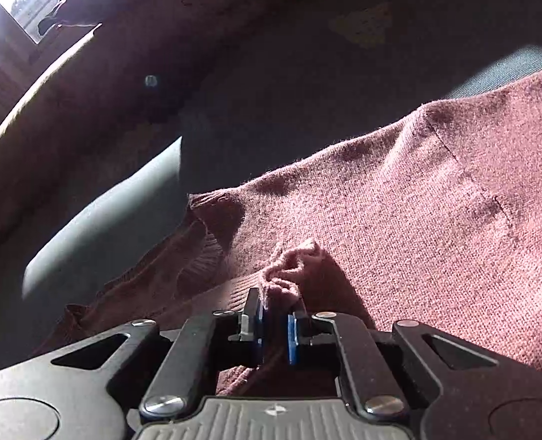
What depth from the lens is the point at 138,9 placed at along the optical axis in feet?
1.836

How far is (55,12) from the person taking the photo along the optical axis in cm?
49.1

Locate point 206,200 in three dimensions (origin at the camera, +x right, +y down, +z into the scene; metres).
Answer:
(-0.044, -0.014, 0.256)

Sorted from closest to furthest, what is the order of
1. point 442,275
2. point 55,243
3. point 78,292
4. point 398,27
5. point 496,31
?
1. point 442,275
2. point 496,31
3. point 398,27
4. point 78,292
5. point 55,243

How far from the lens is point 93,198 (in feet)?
1.626

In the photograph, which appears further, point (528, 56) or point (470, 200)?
point (528, 56)

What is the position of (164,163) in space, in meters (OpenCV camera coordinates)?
(-0.122, -0.065, 0.412)

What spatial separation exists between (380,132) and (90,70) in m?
0.609

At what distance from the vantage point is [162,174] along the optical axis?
15.55 inches

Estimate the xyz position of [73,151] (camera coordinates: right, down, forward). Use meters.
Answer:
(-0.425, -0.145, 0.715)

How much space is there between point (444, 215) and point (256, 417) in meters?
0.133

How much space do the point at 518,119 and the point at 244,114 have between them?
0.262 m

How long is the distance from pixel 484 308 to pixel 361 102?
0.186m

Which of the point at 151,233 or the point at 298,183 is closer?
the point at 298,183

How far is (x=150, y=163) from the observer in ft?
1.457

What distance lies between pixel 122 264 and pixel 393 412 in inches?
12.24

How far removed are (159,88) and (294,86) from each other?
1.360 ft

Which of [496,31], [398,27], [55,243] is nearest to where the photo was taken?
[496,31]

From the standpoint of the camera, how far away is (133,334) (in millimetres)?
83

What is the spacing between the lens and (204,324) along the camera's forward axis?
90 millimetres

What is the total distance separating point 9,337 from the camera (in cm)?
40.2

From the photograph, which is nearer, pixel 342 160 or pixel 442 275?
pixel 442 275

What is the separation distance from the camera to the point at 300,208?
0.216m
